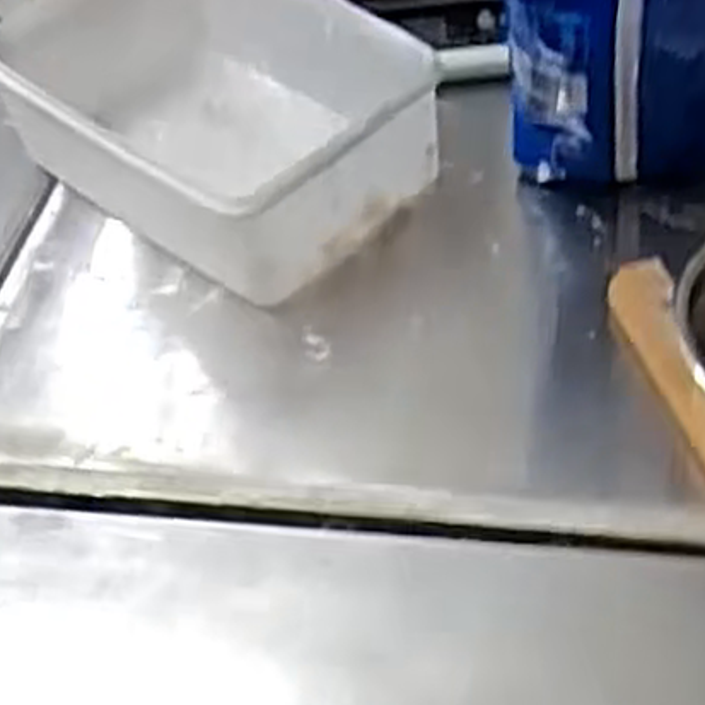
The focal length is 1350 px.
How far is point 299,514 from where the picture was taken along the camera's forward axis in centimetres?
60.0

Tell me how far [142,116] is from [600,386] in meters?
0.345

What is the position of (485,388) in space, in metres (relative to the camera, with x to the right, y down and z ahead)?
(0.064, 0.017, 0.644)

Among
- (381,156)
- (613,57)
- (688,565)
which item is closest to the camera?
(688,565)

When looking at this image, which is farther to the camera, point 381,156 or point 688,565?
point 381,156

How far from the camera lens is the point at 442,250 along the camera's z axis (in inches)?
27.75

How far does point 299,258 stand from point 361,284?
1.33 inches

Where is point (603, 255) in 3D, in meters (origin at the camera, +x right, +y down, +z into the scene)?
(0.127, -0.049, 0.674)

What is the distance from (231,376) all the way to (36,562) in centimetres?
12.7

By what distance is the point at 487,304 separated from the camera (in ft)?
2.192

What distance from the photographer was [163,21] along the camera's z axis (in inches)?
31.60

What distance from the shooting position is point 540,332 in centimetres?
65.3

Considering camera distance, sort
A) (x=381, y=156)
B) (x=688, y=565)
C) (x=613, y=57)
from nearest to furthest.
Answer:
(x=688, y=565), (x=613, y=57), (x=381, y=156)

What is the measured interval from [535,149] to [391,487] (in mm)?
211

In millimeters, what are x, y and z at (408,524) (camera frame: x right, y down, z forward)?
(25, 74, 585)

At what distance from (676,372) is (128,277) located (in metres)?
0.292

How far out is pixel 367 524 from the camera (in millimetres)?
589

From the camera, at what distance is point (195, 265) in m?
0.709

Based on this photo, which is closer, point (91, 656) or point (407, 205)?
point (91, 656)

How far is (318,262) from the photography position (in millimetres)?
702

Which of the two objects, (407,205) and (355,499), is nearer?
(355,499)

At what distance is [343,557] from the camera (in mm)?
584

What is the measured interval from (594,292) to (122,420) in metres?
0.234
